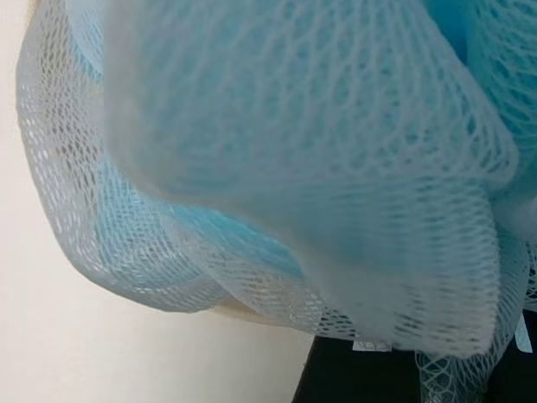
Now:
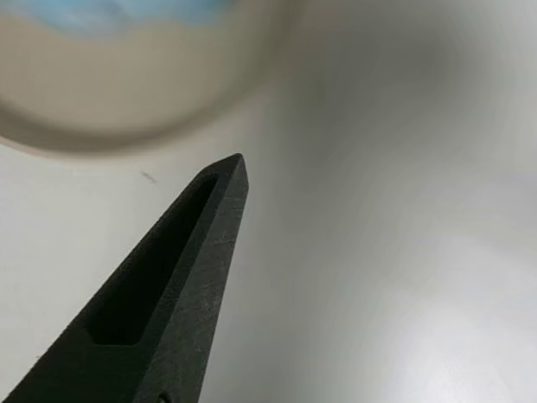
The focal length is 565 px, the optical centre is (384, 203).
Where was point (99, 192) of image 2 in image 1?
[226, 330]
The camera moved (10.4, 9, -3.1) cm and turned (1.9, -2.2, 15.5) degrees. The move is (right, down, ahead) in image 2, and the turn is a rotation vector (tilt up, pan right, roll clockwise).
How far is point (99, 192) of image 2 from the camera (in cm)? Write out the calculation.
In image 1: (226, 330)
Lens distortion: small
With the camera's turn undone = (226, 330) rotated by (-1.9, 2.2, -15.5) degrees = (290, 383)
Disparity in x = 290 - 99 = 191 px
Pixels from centre = 290 - 384 = -94 px
Depth = (focal length * move right - pixels from centre * move ahead) / disparity = (565 * 10.4 - (-94) * (-3.1)) / 191 = (5876 - 291.4) / 191 = 5584.6 / 191 = 29.2 cm
